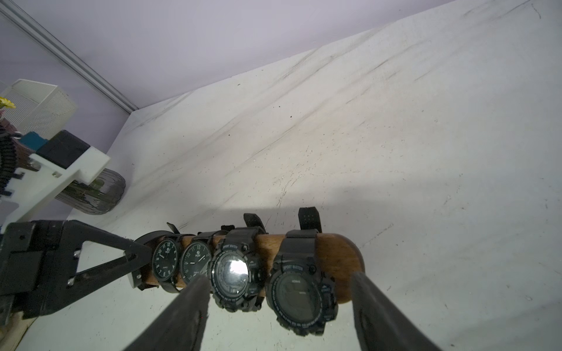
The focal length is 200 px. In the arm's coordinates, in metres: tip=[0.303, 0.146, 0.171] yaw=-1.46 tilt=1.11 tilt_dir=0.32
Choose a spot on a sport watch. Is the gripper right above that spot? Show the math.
Sport watch: pixel (300, 291)
Where the gripper would land: (304, 292)
Error right in the image ≈ -0.004 m
Error up in the image ≈ 0.001 m
Image right, in the arm's axes = (cos(yaw), sin(yaw)) = (cos(-1.46), sin(-1.46)) = (0.111, -0.994)
Image up, in the arm's axes = (-sin(yaw), cos(yaw)) = (0.994, 0.111)
Move = error right × image right + error up × image up = -0.004 × (0.111, -0.994) + 0.001 × (0.994, 0.111) = (0.001, 0.004) m
Target = tip + move = (0.303, 0.146) + (0.001, 0.004) = (0.304, 0.150) m
Distance to move = √(0.001² + 0.004²) = 0.004 m
Lined up (within 0.02 m)? 0.004 < 0.02, so yes
